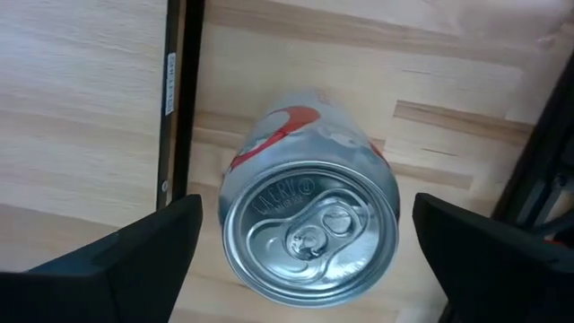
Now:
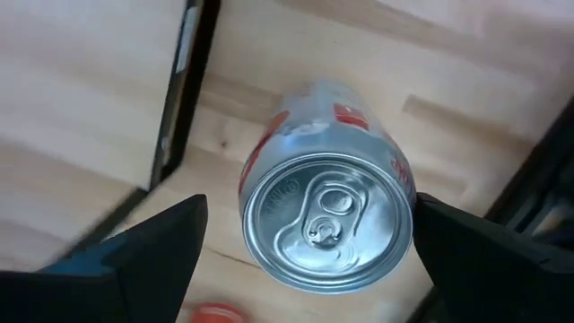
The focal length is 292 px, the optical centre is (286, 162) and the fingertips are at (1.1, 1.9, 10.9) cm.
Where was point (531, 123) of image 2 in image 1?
[525, 107]
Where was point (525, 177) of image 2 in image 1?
[527, 163]
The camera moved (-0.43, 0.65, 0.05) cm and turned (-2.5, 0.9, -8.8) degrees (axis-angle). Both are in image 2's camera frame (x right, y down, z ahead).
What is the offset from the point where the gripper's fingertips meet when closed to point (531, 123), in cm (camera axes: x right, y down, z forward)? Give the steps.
Match in image 1: (525, 107)
Lens distortion: small
With the camera's turn undone = (525, 107) rotated by (2.5, -0.9, 8.8) degrees = (525, 131)
Disparity in y = 131 - 123 = 8 px, too small to triangulate
Depth by eye ~ 19.6 cm
Right of the camera ~ 16.7 cm
Down from the camera ~ -2.7 cm
From the fingertips = (right, down, depth) - fingertips = (16.7, -2.7, 19.6) - (1.1, 1.9, 10.9) = (15.6, -4.6, 8.7) cm
Between the fingers? no
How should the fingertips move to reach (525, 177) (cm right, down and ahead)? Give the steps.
Match in image 1: (527, 163)
Lens distortion: small
With the camera's turn undone = (527, 163) rotated by (2.5, -0.9, 8.8) degrees = (517, 186)
Disparity in y = 186 - 177 = 9 px, too small to triangulate
Depth by eye ~ 20.2 cm
Right of the camera ~ 16.8 cm
Down from the camera ~ 1.0 cm
From the fingertips = (right, down, depth) - fingertips = (16.8, 1.0, 20.2) - (1.1, 1.9, 10.9) = (15.7, -0.9, 9.3) cm
Between the fingers? no
